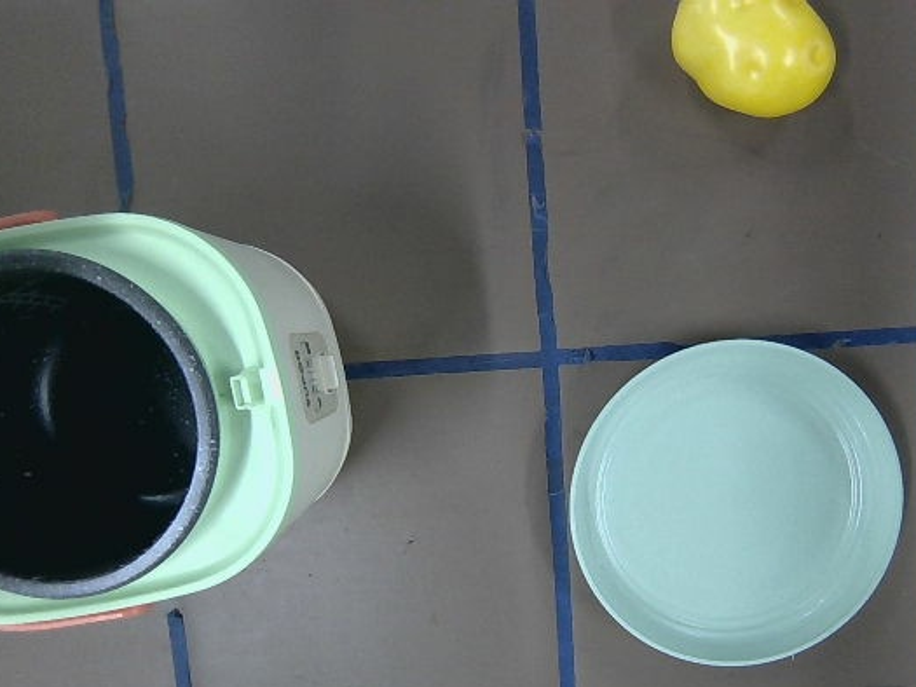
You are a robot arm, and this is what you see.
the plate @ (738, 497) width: 21 cm
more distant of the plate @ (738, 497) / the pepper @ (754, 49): the plate
